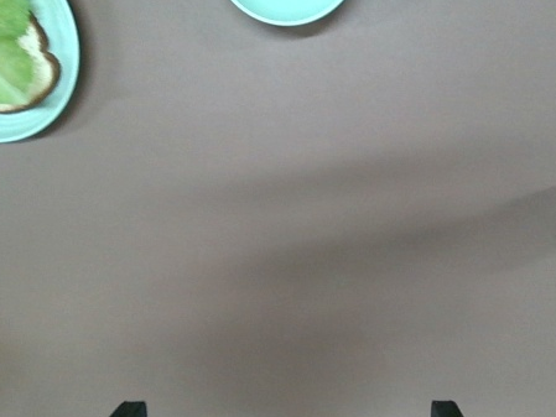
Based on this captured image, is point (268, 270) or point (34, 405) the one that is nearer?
point (268, 270)

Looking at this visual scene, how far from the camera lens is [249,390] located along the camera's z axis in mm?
596

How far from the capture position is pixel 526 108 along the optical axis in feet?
1.557

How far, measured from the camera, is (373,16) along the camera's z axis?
0.468 metres

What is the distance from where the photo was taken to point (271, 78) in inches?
19.44

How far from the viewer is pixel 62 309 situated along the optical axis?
1.933ft

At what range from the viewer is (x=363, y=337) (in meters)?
0.561

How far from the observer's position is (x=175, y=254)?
0.555 meters

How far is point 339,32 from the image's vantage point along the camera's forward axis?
47.6 centimetres

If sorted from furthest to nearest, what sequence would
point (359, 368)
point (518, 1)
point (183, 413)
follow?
1. point (183, 413)
2. point (359, 368)
3. point (518, 1)

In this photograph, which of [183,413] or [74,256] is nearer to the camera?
[74,256]

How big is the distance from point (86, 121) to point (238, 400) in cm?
37.3

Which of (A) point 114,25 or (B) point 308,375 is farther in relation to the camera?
(B) point 308,375

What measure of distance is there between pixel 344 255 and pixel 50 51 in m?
0.370

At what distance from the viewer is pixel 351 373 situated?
0.576 meters

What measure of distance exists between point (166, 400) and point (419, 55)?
506mm

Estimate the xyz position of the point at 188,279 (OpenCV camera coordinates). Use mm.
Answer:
(-102, 82, 562)

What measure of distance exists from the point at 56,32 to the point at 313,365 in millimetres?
457

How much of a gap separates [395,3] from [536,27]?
141mm

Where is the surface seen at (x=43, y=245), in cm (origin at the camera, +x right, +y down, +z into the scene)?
(-26.5, 4.3, 56.9)

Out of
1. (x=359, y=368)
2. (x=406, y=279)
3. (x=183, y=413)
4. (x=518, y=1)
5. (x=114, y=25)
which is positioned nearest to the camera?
(x=518, y=1)

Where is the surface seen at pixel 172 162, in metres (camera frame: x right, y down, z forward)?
(-0.111, -0.048, 0.527)

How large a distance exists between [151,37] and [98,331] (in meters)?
0.345
